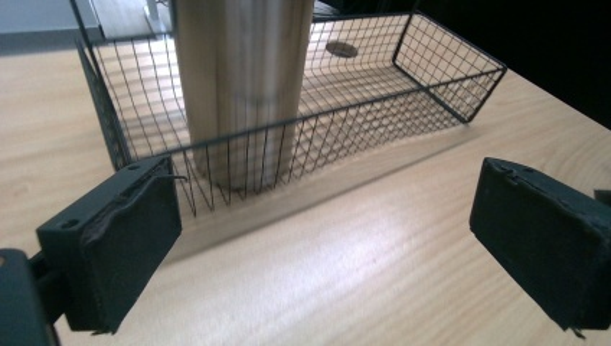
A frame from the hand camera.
Find the distance between the spot at x=493, y=304 and the camera. [inches] A rough figure will do. Return JSON.
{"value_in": 9}
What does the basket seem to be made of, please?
Thin metal wire mesh
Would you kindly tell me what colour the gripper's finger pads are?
The finger pads are black.
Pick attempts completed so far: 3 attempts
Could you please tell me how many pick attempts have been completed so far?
3 attempts
How far back from the lens is the spot at x=379, y=133 in inches? A rough figure will do. Return JSON.
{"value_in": 13}
What's the range from the camera to the cylinder located at x=241, y=87 in inches? A rough figure will do. Return JSON.
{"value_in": 7}
What distance separates the cylinder located at x=241, y=87 from the spot at x=189, y=265 in inches? A rough figure will do. Return JSON.
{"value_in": 5}
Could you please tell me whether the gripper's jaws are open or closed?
The gripper's jaws are open.
